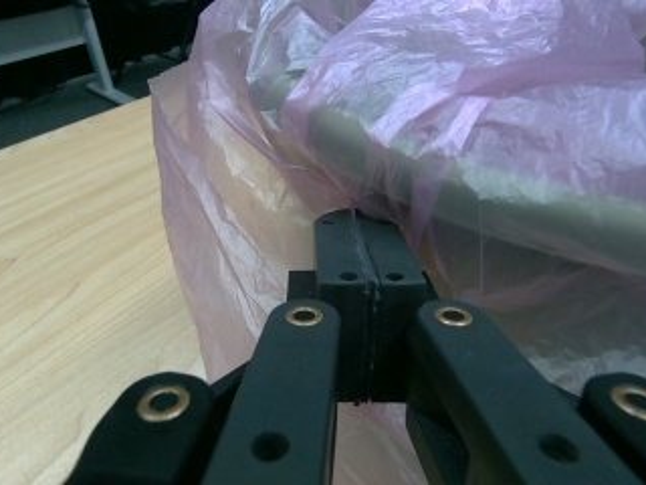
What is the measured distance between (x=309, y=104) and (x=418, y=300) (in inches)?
2.29

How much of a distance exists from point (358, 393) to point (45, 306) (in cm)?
29.5

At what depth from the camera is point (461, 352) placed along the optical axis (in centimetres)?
6.6

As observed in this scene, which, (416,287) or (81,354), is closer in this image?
(416,287)

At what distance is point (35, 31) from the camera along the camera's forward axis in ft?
5.617

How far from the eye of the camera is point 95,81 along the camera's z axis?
201.1cm

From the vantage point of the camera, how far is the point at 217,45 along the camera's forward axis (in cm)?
13.7

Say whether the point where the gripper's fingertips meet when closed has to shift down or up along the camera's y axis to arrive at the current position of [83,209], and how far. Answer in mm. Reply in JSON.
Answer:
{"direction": "up", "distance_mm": 37}

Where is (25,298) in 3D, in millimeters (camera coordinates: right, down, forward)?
(-213, 40, 308)

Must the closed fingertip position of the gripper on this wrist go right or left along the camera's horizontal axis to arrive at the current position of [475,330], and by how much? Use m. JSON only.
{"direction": "right", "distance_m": 0.017}

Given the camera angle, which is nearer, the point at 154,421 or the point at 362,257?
the point at 154,421

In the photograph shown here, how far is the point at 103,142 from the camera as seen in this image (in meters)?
0.471

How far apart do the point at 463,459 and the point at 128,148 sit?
1.563 ft

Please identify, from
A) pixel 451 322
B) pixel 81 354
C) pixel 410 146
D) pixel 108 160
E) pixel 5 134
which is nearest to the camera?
pixel 451 322

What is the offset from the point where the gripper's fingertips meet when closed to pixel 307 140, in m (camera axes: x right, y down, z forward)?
(-0.012, -0.033, -0.004)

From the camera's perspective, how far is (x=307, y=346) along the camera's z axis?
67 millimetres

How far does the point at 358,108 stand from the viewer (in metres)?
0.107

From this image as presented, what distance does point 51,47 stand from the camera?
1766mm

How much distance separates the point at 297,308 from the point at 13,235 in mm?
376

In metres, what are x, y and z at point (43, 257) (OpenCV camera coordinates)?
(-0.219, 0.012, 0.338)

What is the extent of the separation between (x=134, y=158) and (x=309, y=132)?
15.55 inches

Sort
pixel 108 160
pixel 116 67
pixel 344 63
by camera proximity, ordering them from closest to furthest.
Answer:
pixel 344 63, pixel 108 160, pixel 116 67

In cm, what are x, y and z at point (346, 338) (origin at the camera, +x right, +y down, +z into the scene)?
(0.5, 1.9, 8.5)

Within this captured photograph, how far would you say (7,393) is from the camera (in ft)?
0.834

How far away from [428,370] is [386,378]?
1.8 cm

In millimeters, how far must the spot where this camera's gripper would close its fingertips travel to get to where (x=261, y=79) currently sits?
59

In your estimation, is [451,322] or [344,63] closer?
[451,322]
